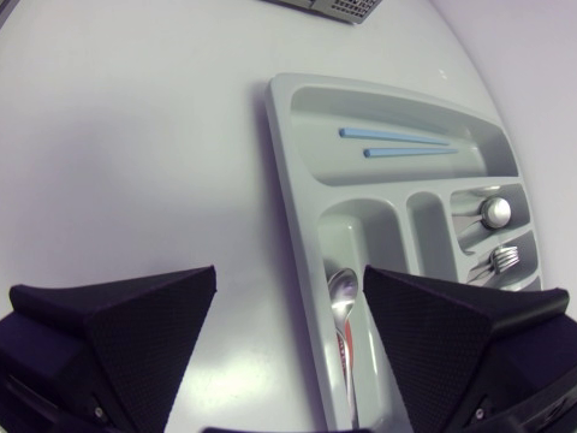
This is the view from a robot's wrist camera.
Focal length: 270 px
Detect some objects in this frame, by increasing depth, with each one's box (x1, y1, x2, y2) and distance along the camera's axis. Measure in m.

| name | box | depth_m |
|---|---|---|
| metal spoon | [328, 268, 361, 429] | 0.161 |
| gray cutlery tray | [267, 73, 541, 433] | 0.170 |
| blue chopstick | [339, 127, 450, 146] | 0.212 |
| metal fork | [468, 247, 519, 284] | 0.278 |
| metal spoon | [458, 196, 511, 230] | 0.286 |

